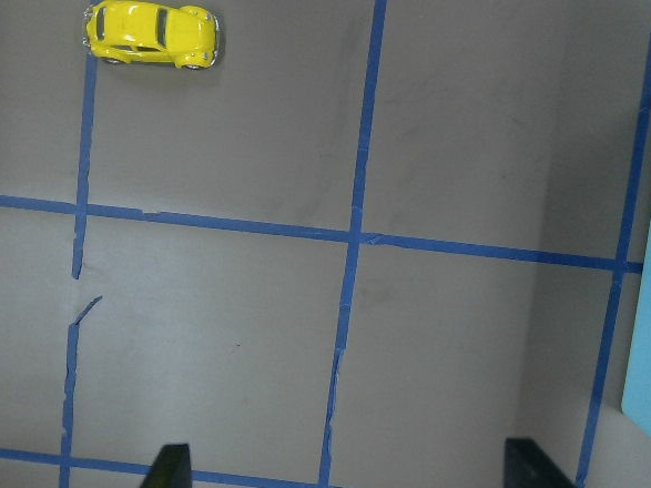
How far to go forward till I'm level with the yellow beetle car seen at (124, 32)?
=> Approx. 0.272 meters
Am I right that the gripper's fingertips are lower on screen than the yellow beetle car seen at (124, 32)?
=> Yes
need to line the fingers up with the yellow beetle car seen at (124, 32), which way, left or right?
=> Left
